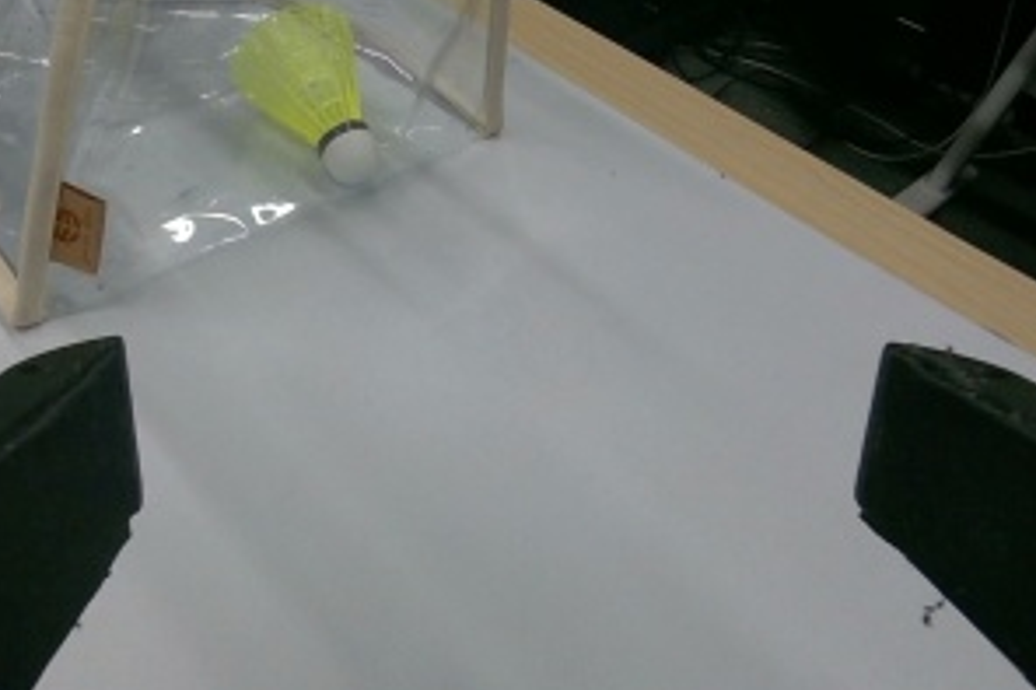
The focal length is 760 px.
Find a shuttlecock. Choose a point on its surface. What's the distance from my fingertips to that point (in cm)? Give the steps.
Where the fingertips would meet: pixel (492, 379), depth ~ 11.2 cm
Shuttlecock: pixel (292, 64), depth ~ 35.5 cm
Forward = object depth - fingertip depth = 35.5 - 11.2 = 24.3 cm
Right of the fingertips ~ -7.4 cm
Down from the fingertips ~ -12.9 cm
Total distance = sqrt(forward**2 + right**2 + down**2) = sqrt(24.3**2 + (-7.4)**2 + (-12.9)**2) = 28.5 cm
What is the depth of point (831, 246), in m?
0.362
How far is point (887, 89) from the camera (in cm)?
172.2
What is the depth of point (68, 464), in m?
0.073
